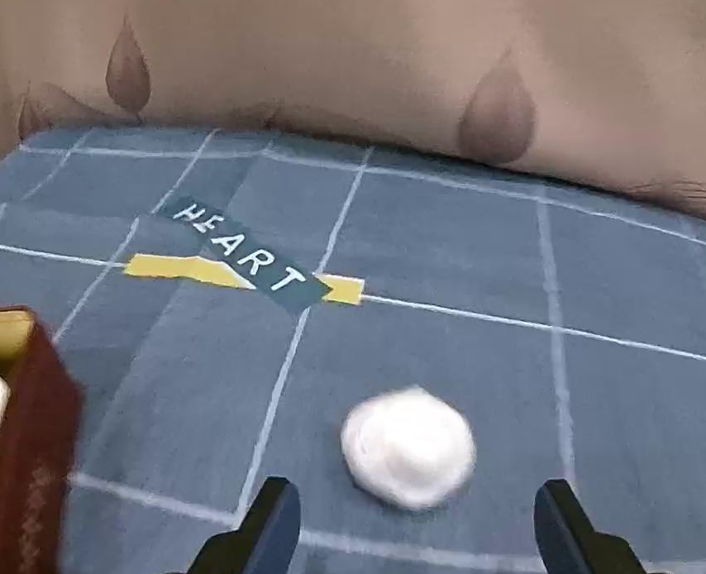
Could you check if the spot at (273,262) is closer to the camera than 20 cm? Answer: no
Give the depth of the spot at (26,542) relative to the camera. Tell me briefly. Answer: About 12.8 cm.
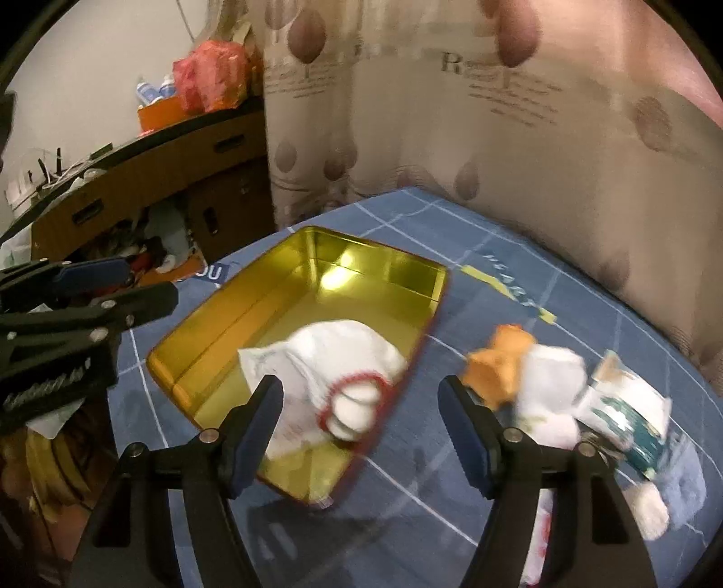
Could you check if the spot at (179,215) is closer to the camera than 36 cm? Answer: no
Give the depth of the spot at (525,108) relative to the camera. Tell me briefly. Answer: About 24.7 cm.
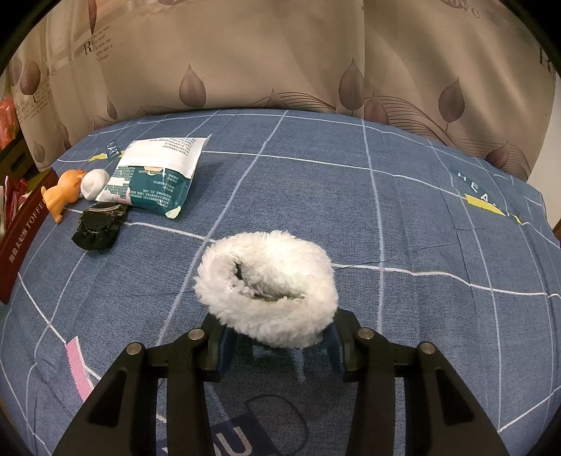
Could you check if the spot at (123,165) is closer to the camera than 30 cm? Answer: yes
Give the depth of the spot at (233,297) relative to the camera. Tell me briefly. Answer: About 7.5 cm.
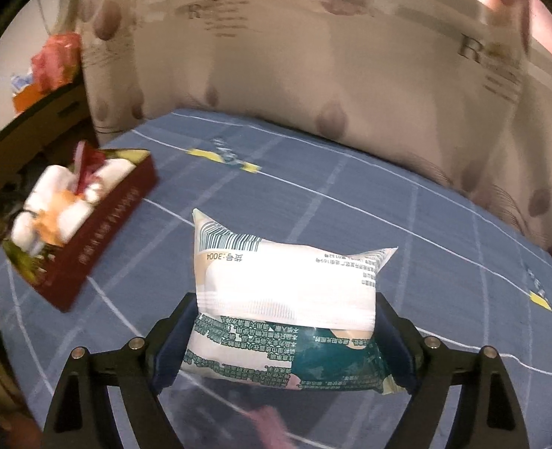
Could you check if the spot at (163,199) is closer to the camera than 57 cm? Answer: yes
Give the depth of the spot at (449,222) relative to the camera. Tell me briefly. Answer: About 26.7 cm.
